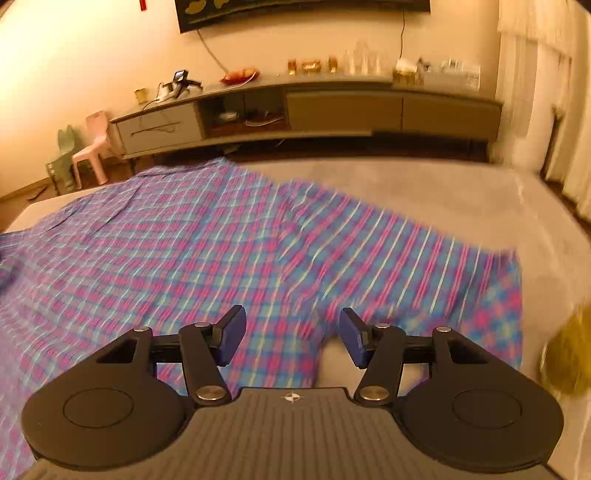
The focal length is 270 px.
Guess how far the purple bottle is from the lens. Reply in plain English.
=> I can't answer that: there isn't a purple bottle in the photo.
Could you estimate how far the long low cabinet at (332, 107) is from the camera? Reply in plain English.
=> Looking through the camera, the long low cabinet at (332, 107) is about 4.0 feet away.
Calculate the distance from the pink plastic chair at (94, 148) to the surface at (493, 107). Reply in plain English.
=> The direct distance between the pink plastic chair at (94, 148) and the surface at (493, 107) works out to 8.7 feet.
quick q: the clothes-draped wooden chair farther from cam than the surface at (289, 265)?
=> I can't tell, because I don't see any clothes-draped wooden chair.
